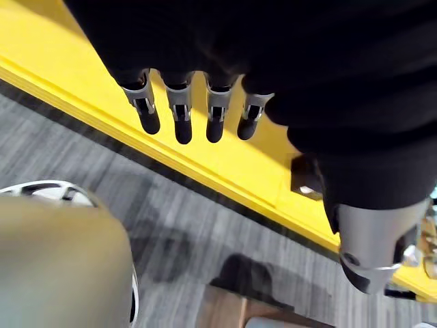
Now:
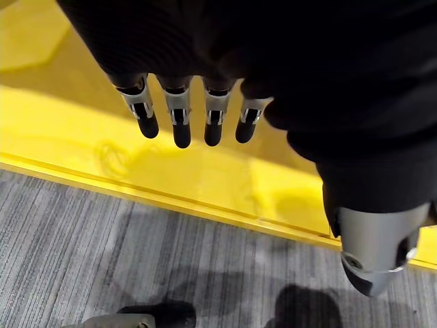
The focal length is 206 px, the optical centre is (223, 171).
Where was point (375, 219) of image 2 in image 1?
on the gripper
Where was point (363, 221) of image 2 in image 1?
on the gripper
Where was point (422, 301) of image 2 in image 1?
[338, 289]
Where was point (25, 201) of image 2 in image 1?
[9, 125]
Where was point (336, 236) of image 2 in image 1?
on the gripper
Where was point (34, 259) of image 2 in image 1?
[7, 181]
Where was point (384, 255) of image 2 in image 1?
on the gripper
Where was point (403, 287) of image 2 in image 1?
[326, 275]
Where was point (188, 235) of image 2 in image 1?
[159, 194]
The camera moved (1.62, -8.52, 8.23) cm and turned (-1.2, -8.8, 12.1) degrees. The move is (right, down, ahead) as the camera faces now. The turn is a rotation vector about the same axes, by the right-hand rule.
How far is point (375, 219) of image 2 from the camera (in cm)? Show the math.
Match in image 1: it moves with the camera, so can't triangulate
Depth ~ 7.6 cm
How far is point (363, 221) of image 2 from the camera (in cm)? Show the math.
Match in image 1: it moves with the camera, so can't triangulate
Depth ~ 8.0 cm
